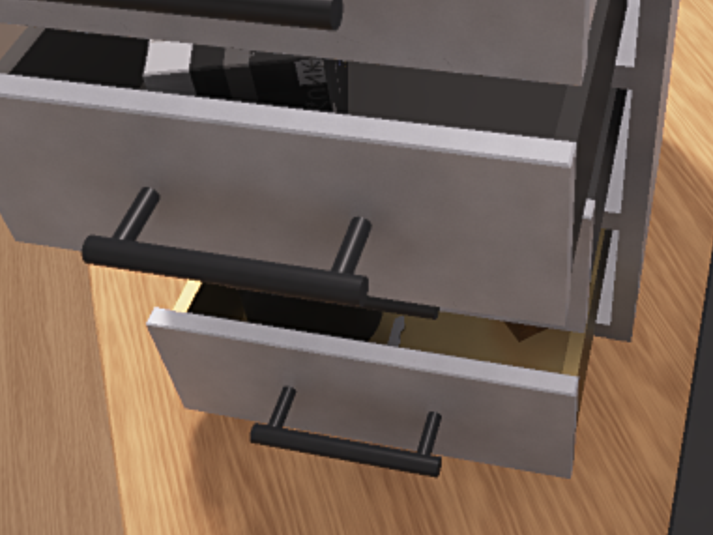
Is it pixel x=627, y=199 or pixel x=90, y=184 that's closer to the camera? Answer: Pixel x=90, y=184.
What is the distance between the camera and pixel x=10, y=113? Roughly is fine. Answer: About 39 cm.
Which object lies further away from the lens, pixel x=161, y=303 or pixel x=339, y=225? Answer: Pixel x=161, y=303.
